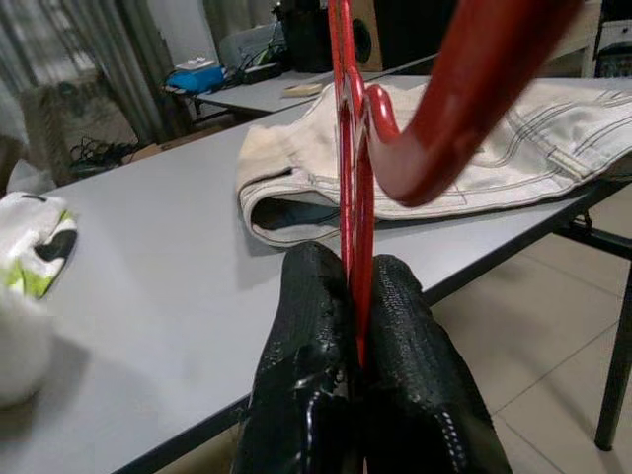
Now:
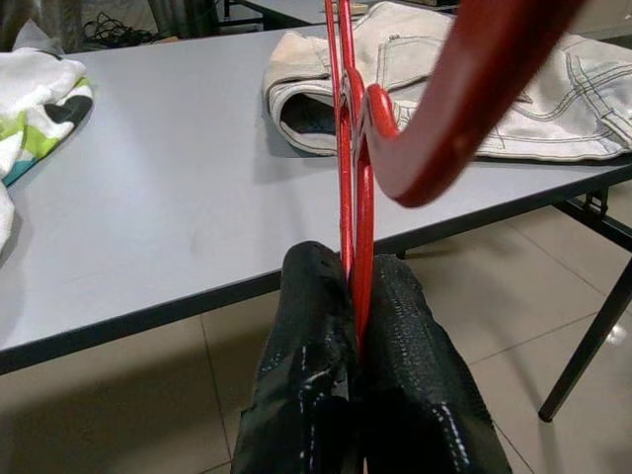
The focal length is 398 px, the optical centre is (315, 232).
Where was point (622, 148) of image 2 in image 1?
[574, 182]
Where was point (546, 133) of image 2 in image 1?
[503, 179]
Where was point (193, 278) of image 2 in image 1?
[190, 409]
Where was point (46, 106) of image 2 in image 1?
[36, 247]
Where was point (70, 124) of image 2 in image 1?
[60, 260]
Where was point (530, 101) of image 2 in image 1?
[483, 150]
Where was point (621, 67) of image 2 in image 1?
[552, 108]
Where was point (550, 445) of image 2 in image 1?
out of view
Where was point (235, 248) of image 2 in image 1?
[228, 366]
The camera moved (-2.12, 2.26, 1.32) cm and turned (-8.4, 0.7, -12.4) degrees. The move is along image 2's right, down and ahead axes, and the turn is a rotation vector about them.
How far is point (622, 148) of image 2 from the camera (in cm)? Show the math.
Match in image 1: (574, 182)
Lens distortion: small
Corrected for the turn = (574, 182) rotated by (8.4, -0.7, 12.4) degrees = (583, 180)
Shift in x = 583 - 622 = -39 px
Pixels from centre = 583 - 315 = 268 px
Depth = (focal length × move right - pixels from centre × move ahead) / shift = (398 × (-2.12) - 268 × 1.32) / (-39) = (-843.76 - 353.76) / (-39) = -1197.52 / (-39) = 30.7 cm
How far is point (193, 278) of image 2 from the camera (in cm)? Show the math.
Match in image 1: (190, 409)
Lens distortion: small
Corrected for the turn = (190, 409) rotated by (8.4, -0.7, 12.4) degrees = (163, 314)
Shift in y = 314 - 278 = 36 px
Pixels from centre = 314 - 232 = 82 px
Depth = (focal length × move down - pixels from centre × move ahead) / shift = (398 × 2.26 - 82 × 1.32) / 36 = (899.48 - 108.24) / 36 = 791.24 / 36 = 22.0 cm
